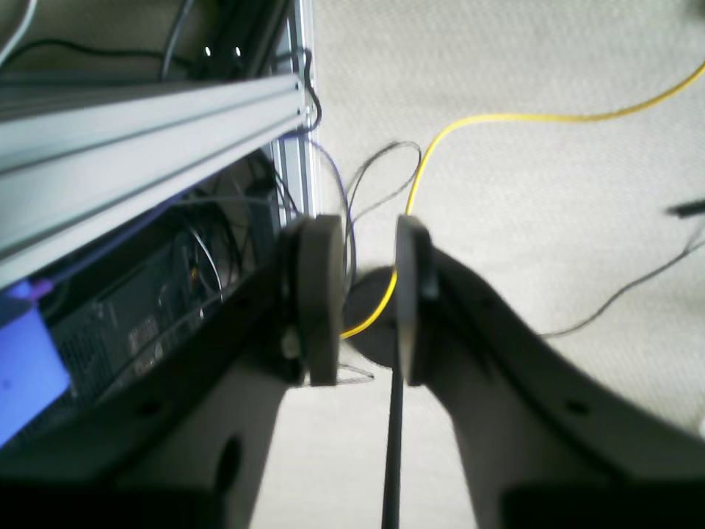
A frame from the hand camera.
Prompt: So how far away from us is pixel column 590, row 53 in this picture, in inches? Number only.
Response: 20.8

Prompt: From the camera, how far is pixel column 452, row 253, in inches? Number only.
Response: 27.5

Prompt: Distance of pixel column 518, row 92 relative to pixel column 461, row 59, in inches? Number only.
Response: 3.7

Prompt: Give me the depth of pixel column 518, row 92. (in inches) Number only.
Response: 22.2

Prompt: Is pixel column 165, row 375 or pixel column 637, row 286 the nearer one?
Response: pixel column 165, row 375

